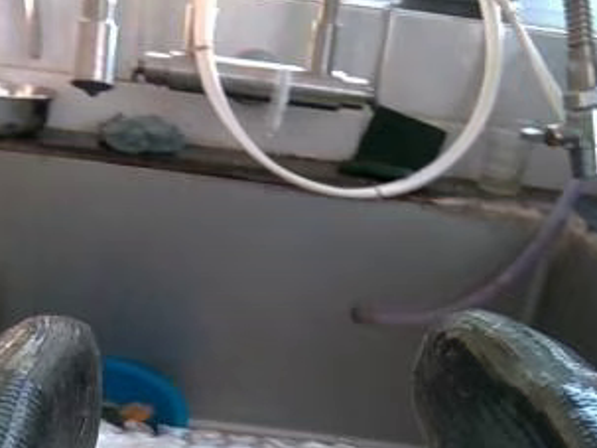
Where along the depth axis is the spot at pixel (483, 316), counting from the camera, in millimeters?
96 millimeters
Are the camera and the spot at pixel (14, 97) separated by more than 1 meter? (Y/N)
N
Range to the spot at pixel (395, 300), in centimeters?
62.8 centimeters
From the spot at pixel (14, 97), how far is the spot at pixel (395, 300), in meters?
0.331 meters
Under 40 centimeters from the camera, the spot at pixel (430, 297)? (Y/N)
N
